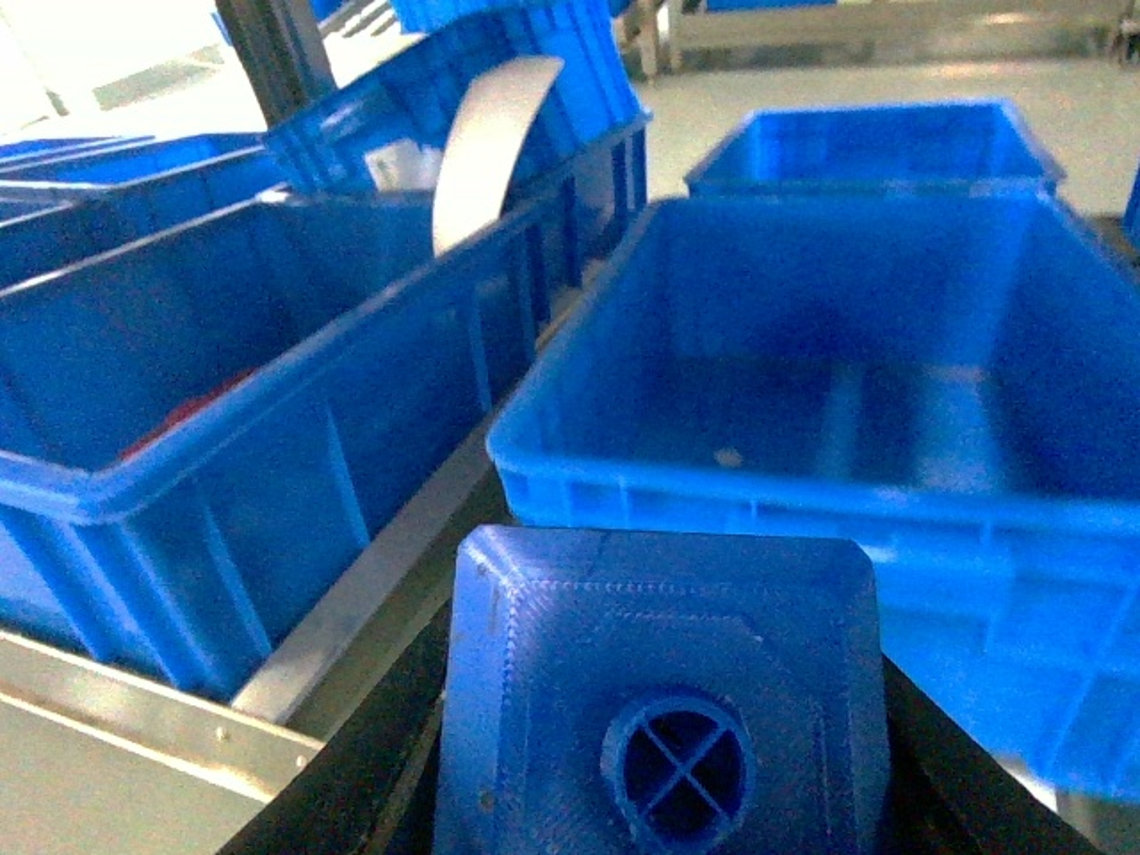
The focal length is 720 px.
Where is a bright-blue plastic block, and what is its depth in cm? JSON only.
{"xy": [663, 693], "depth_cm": 6.3}
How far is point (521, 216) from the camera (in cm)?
63.3
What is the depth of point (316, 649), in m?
0.419
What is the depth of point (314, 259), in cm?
80.6
